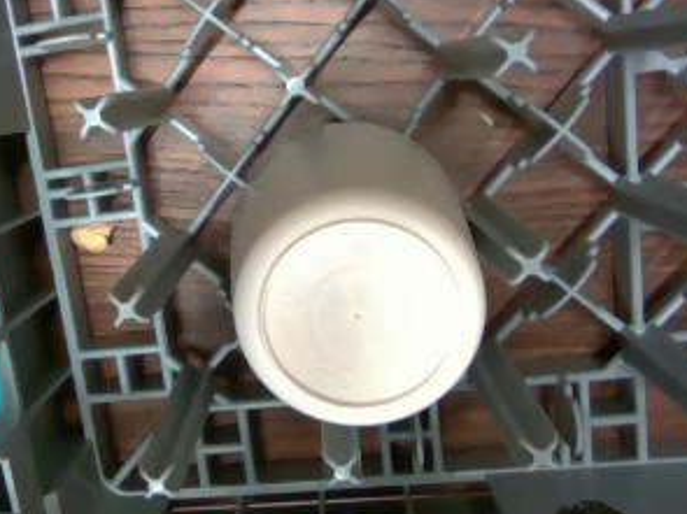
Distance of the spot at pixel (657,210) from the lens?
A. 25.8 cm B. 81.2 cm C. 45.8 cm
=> A. 25.8 cm
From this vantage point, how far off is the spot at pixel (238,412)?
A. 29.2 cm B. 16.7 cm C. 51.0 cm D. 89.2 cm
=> A. 29.2 cm
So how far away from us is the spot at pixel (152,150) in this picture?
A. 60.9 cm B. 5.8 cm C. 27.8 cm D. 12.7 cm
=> C. 27.8 cm
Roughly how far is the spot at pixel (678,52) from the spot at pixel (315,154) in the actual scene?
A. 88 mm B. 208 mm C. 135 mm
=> C. 135 mm
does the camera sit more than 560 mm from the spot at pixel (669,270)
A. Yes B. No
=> B. No
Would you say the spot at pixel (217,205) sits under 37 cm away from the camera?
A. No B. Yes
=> B. Yes
